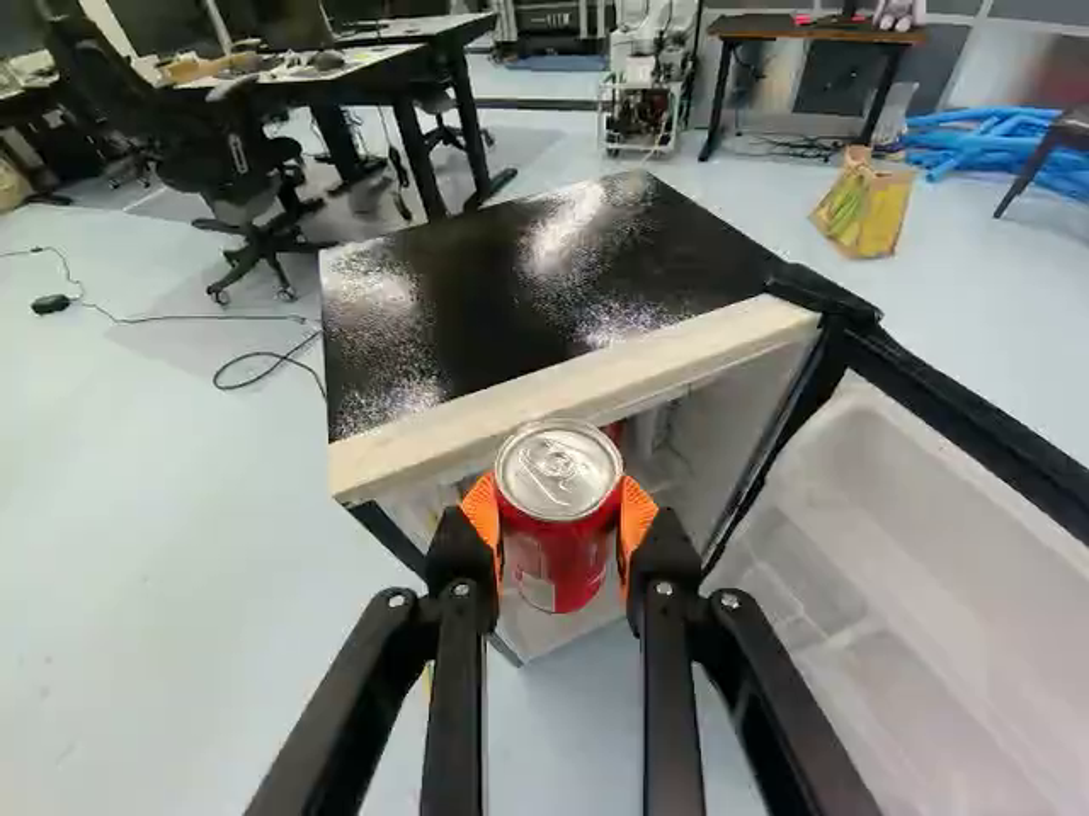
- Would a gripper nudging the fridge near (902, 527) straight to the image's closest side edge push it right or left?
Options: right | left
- right
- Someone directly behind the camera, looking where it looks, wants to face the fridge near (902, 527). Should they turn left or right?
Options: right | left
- right
